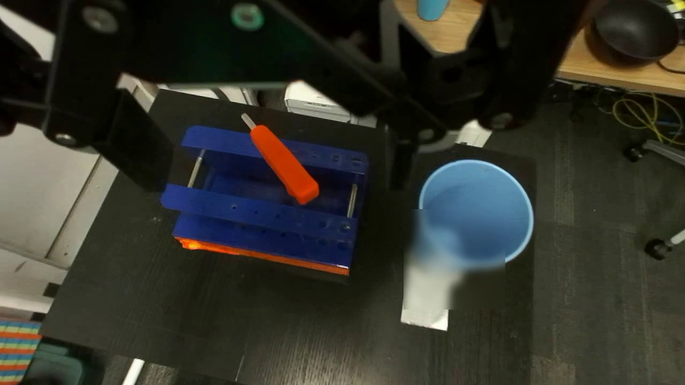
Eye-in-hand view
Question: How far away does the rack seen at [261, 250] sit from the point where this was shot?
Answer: roughly 402 mm

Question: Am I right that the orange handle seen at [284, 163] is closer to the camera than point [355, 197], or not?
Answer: yes

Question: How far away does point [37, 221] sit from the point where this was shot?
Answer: roughly 1306 mm

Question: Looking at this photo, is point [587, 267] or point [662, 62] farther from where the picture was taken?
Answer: point [587, 267]

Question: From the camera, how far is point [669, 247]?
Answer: roughly 1346 mm

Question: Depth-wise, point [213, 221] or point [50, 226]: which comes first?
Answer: point [213, 221]

